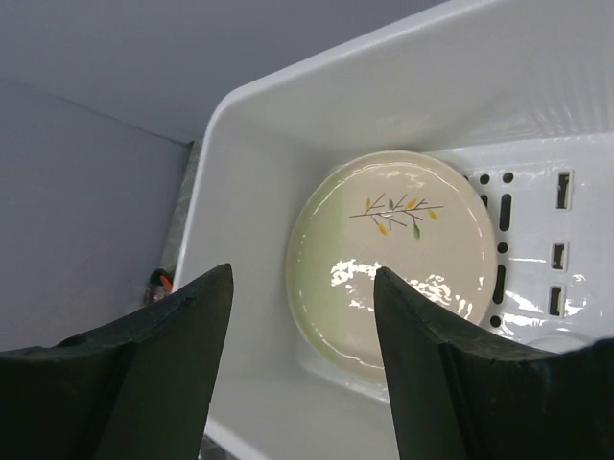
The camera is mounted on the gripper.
- Which is at a greater distance from the camera, the surface at <331, 219> or the surface at <83, 245>? Return JSON.
- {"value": "surface at <83, 245>"}
- What's the extra depth of the surface at <19, 143> beyond the surface at <598, 30>? Measure in meters. Return JSON.
- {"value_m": 0.427}
- Checking: how far is the surface at <61, 353> from my camera right now? Measure in meters. Return JSON.
- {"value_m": 0.064}
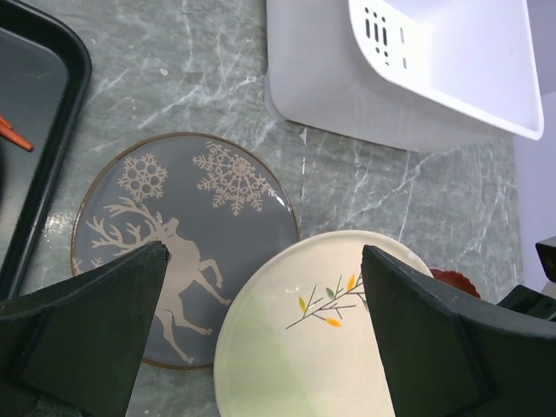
- Which is at a greater distance from the camera, the surface at <133, 80> or the surface at <532, 33>? Return JSON.
- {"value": "surface at <532, 33>"}
- What's the extra depth of the surface at <294, 111> beyond the surface at <143, 228>? Measure in meters. Return JSON.
- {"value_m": 0.069}
- Checking: how far is the surface at <397, 275> from my camera right now? Measure in meters. Return JSON.
- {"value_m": 0.105}
